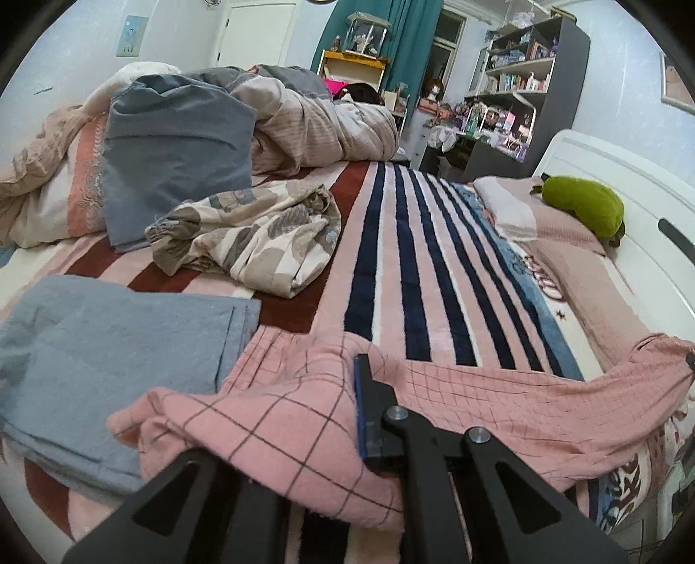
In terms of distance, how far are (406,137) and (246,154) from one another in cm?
266.6

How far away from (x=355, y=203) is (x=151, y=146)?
1.508 feet

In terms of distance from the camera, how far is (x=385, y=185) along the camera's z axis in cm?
81.5

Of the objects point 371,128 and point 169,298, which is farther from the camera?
point 371,128

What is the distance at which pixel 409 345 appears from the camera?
0.964 ft

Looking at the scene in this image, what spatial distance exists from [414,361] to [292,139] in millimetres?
573

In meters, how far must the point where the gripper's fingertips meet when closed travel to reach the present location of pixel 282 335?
0.127

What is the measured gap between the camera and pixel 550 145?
102.6 cm

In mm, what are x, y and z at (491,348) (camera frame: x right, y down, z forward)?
(200, 77, 322)

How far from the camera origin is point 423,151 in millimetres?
2399

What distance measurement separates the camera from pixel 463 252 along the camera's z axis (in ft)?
1.820

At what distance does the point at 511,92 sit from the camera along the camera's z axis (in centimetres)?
115.1

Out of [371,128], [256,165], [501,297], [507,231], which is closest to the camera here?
[501,297]

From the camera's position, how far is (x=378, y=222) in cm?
55.4

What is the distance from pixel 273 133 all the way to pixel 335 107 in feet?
1.224

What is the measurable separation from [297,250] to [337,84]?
8.134ft

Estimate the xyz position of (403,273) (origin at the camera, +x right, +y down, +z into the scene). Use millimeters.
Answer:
(92, -29, 414)

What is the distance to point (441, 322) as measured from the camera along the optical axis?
13.45 inches

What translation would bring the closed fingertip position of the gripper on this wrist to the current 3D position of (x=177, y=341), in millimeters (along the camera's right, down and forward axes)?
(-140, 6, 57)

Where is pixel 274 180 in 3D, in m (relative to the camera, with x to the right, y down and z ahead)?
(-0.175, -0.277, 0.600)

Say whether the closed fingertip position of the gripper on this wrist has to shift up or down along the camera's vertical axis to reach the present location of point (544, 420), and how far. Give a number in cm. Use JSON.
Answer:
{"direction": "down", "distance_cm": 10.1}

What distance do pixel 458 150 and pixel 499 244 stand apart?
44.86 inches

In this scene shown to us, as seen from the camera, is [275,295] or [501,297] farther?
[501,297]

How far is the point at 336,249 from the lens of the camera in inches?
16.64

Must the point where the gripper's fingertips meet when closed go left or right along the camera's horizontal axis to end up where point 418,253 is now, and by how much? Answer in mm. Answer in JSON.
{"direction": "right", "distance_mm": 138}

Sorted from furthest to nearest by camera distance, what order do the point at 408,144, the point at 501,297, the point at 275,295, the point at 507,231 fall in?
1. the point at 408,144
2. the point at 507,231
3. the point at 501,297
4. the point at 275,295

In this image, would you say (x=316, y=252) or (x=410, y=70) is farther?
(x=410, y=70)
